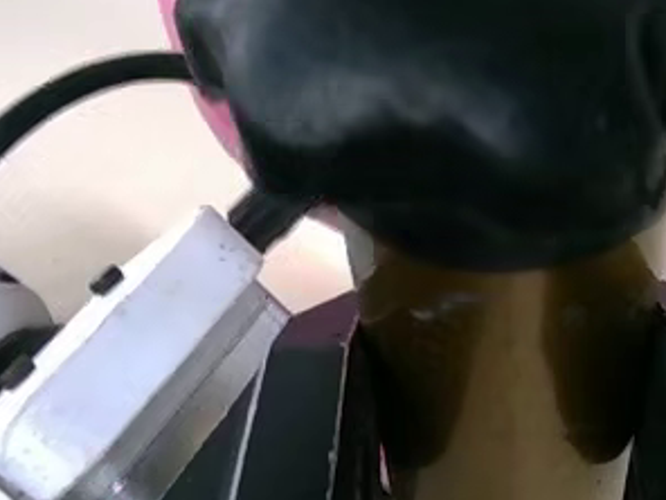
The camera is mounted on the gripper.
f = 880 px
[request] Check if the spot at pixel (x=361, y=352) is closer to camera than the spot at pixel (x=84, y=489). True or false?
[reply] true
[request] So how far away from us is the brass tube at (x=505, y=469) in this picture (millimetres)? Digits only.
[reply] 82
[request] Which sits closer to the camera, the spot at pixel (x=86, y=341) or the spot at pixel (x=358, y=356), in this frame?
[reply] spot at pixel (x=358, y=356)
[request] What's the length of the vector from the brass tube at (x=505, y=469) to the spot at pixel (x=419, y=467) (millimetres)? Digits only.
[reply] 8
